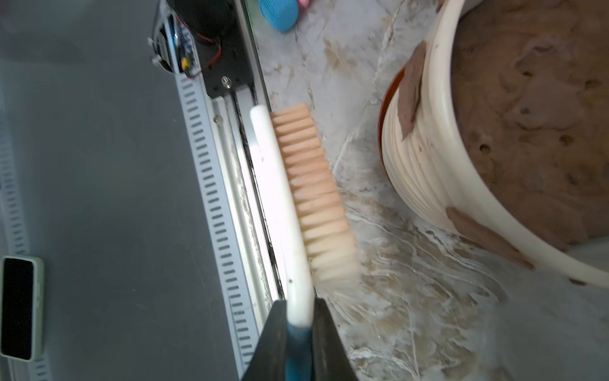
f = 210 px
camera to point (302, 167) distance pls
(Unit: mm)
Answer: 99 millimeters from the camera.
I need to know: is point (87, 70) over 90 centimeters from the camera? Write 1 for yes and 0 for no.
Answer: 0
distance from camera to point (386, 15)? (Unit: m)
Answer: That's 0.280 meters.
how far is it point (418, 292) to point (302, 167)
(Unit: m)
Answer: Roughly 0.258 meters.
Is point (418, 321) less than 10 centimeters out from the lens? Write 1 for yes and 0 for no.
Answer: 0
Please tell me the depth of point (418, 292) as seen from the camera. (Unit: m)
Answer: 0.266 meters or so.
